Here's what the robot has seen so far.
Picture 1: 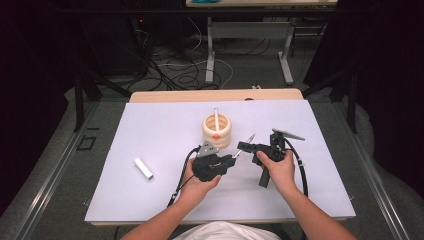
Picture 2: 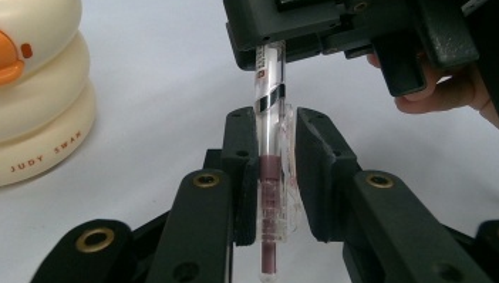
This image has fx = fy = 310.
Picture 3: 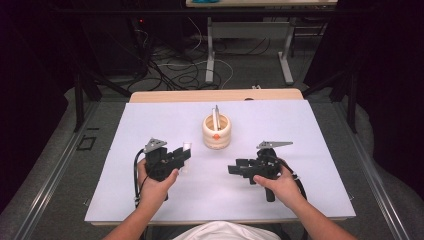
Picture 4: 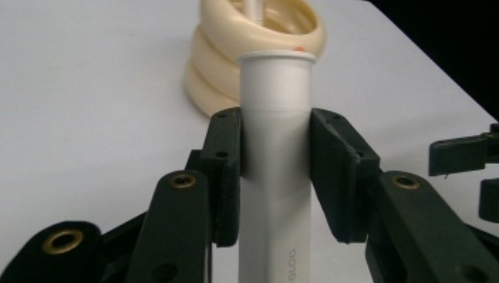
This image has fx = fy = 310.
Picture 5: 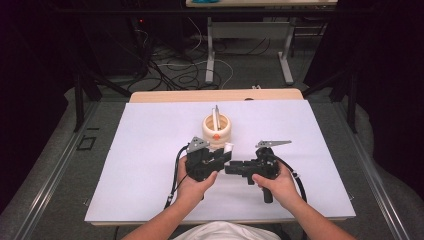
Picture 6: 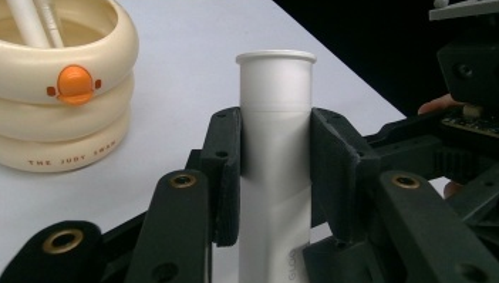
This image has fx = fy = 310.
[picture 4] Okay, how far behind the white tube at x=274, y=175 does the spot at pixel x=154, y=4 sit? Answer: by 251 mm
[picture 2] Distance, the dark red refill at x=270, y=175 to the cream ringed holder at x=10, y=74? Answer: Estimated: 103 mm.
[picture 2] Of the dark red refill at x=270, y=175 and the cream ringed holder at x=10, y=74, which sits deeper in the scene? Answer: the cream ringed holder
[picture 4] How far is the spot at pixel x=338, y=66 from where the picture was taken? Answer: The spot at pixel x=338, y=66 sits about 404 mm away.
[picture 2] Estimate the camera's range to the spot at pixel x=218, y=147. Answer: I'd say 214 mm.
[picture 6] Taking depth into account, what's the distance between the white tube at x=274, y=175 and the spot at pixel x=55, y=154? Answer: That's roughly 158 mm.
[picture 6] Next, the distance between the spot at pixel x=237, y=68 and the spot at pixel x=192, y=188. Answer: The distance is about 317 mm.
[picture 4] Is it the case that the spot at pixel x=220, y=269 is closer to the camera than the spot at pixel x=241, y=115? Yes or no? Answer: no
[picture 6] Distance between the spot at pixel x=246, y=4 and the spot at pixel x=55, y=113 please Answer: They're about 406 mm apart.
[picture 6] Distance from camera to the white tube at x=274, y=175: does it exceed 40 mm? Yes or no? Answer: yes
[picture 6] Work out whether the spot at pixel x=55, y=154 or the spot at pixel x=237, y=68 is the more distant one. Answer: The farther one is the spot at pixel x=237, y=68.
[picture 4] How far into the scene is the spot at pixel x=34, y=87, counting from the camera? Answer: The spot at pixel x=34, y=87 sits about 231 mm away.
